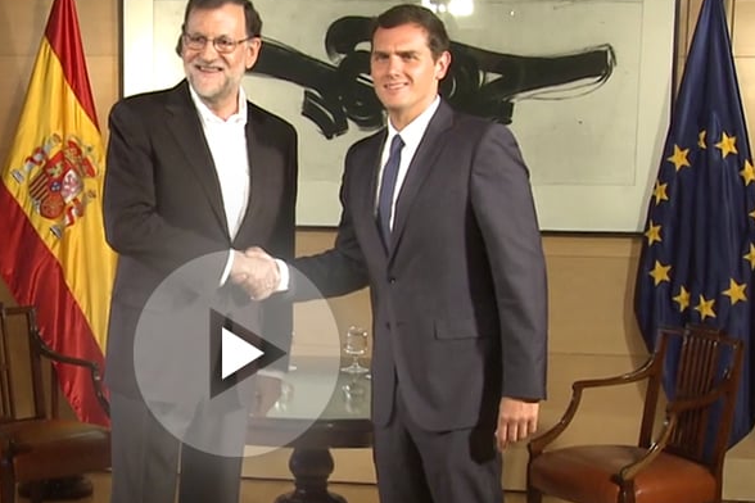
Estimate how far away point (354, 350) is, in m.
4.207
